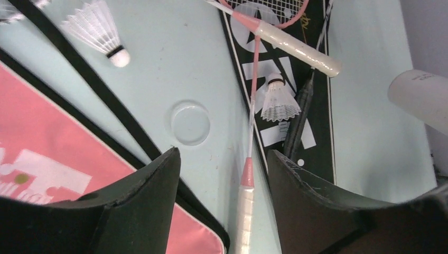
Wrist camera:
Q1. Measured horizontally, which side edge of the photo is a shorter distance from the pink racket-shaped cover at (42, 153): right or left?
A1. Left

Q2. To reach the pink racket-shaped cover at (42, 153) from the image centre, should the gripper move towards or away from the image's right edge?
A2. Away from

